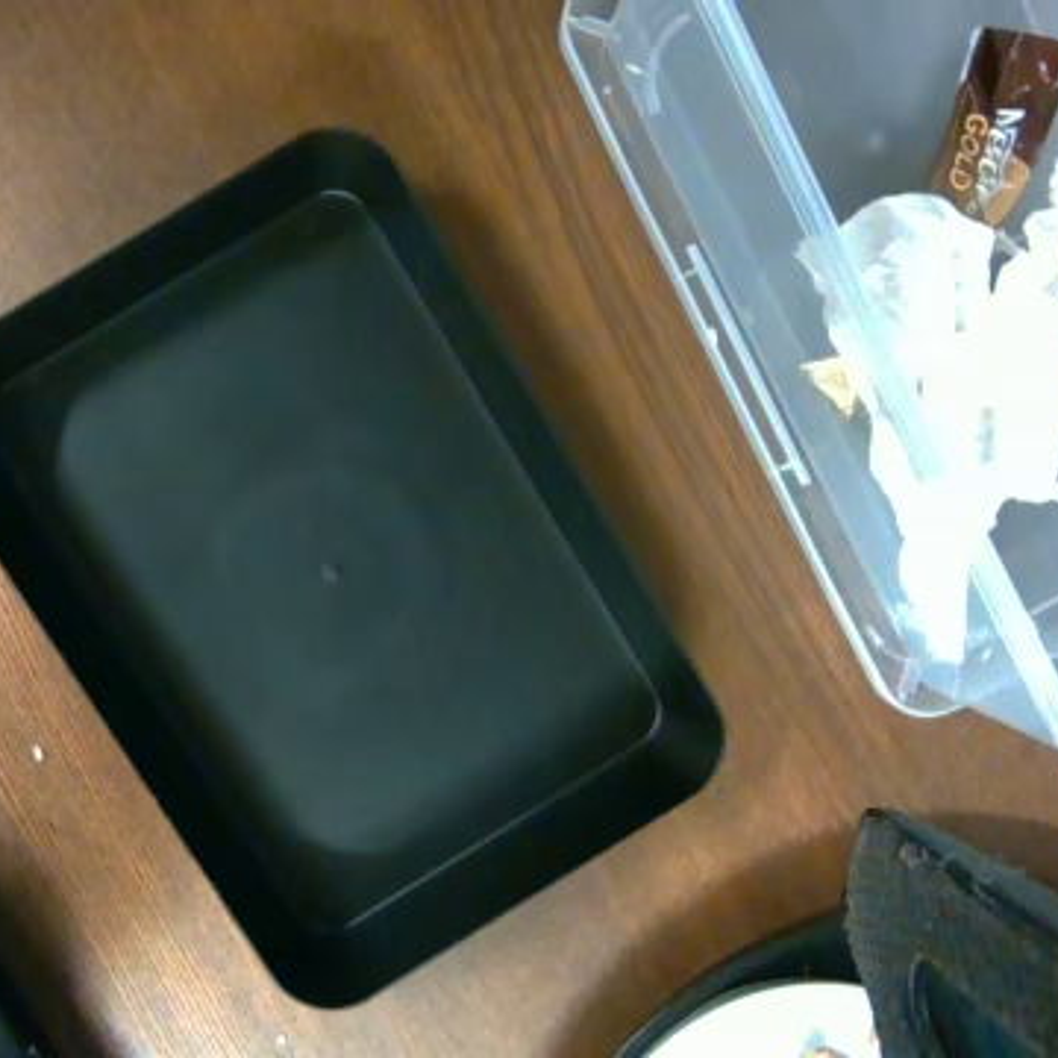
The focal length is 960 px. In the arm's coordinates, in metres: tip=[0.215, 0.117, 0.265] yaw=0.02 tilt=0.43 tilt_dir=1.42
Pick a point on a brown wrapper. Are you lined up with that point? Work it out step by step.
Brown wrapper: pixel (1015, 77)
Where the gripper would land: (337, 594)
Error right in the picture ≈ 0.252 m
Error up in the picture ≈ 0.196 m
Picture right, in the arm's axes = (cos(yaw), sin(yaw)) = (cos(0.02), sin(0.02)) = (1.000, 0.020)
Picture up, in the arm's axes = (-sin(yaw), cos(yaw)) = (-0.020, 1.000)
Move = error right × picture right + error up × picture up = 0.252 × (1.000, 0.020) + 0.196 × (-0.020, 1.000) = (0.248, 0.201) m
Goal = tip + move = (0.215, 0.117) + (0.248, 0.201) = (0.463, 0.318) m
Length of the move = √(0.248² + 0.201²) = 0.319 m
Lined up (within 0.02 m)? 0.319 ≥ 0.02, so no
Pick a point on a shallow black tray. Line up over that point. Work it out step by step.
Shallow black tray: pixel (236, 436)
Where the gripper would land: (337, 594)
Error right in the picture ≈ -0.038 m
Error up in the picture ≈ 0.060 m
Picture right, in the arm's axes = (cos(yaw), sin(yaw)) = (cos(0.02), sin(0.02)) = (1.000, 0.020)
Picture up, in the arm's axes = (-sin(yaw), cos(yaw)) = (-0.020, 1.000)
Move = error right × picture right + error up × picture up = -0.038 × (1.000, 0.020) + 0.060 × (-0.020, 1.000) = (-0.039, 0.059) m
Goal = tip + move = (0.215, 0.117) + (-0.039, 0.059) = (0.176, 0.176) m
Length of the move = √((-0.039)² + 0.059²) = 0.071 m
Lined up to begin with (within 0.02 m)? 0.071 ≥ 0.02, so no
